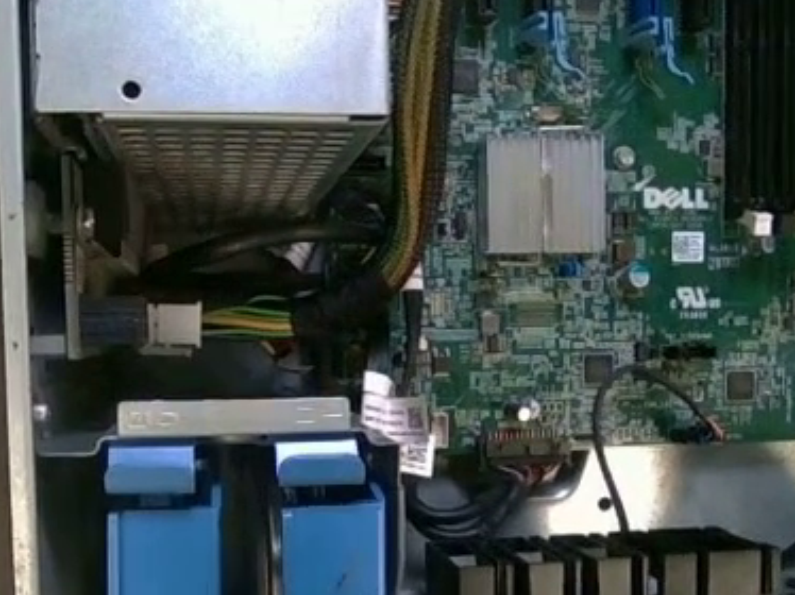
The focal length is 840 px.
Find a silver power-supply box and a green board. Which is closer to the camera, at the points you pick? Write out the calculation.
Silver power-supply box: pixel (211, 1), depth ≈ 14.4 cm
Green board: pixel (779, 304), depth ≈ 31.5 cm
Depths: 14.4 < 31.5
Closer: silver power-supply box
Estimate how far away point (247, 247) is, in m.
0.210
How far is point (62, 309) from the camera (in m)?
0.169
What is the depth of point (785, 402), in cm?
31.8
